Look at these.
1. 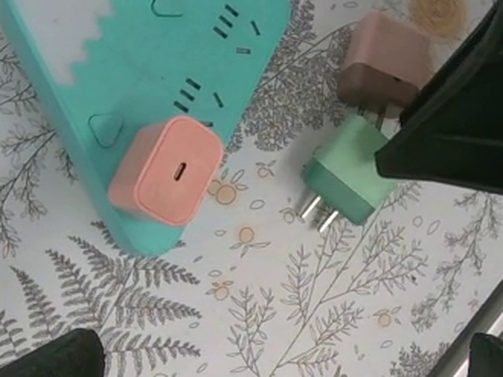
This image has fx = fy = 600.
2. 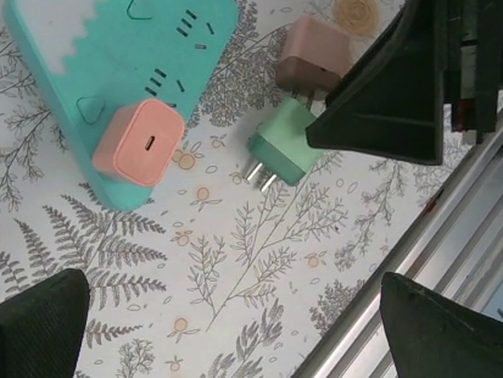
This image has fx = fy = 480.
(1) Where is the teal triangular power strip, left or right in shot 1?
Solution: Left
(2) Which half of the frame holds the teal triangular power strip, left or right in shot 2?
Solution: Left
